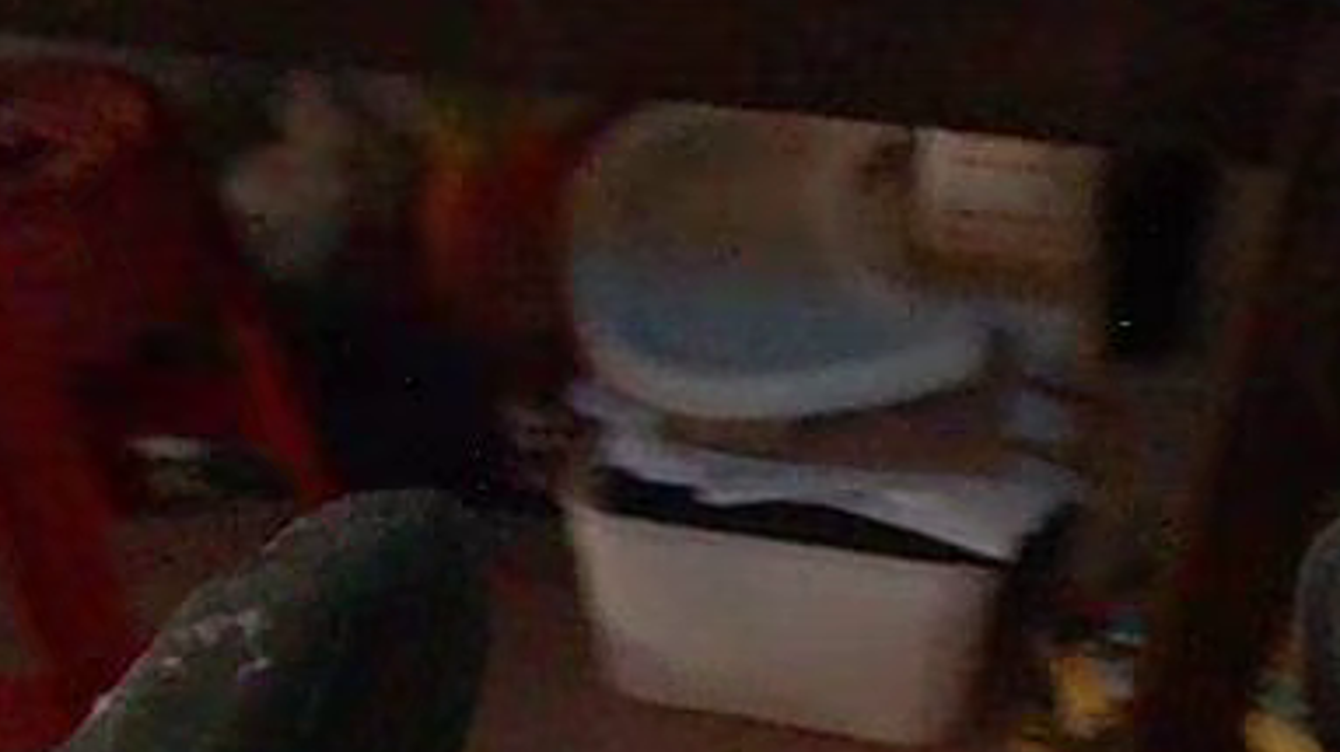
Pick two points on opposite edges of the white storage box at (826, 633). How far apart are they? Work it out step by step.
Actual size ≈ 28.5 cm
Edge pixels: (581, 581), (978, 665)
Size in pixels = √((978 − 581)² + (665 − 581)²) = 406 px
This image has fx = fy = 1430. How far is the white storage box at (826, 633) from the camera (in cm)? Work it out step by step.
Depth = focal length × actual size / size in pixels = 1430 × 28.5 / 406 = 100.4 cm
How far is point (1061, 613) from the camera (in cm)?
104.1
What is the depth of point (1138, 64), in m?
0.509
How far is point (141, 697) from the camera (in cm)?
7.0
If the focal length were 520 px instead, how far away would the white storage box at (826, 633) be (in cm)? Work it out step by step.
Depth = focal length × actual size / size in pixels = 520 × 28.5 / 406 = 36.5 cm
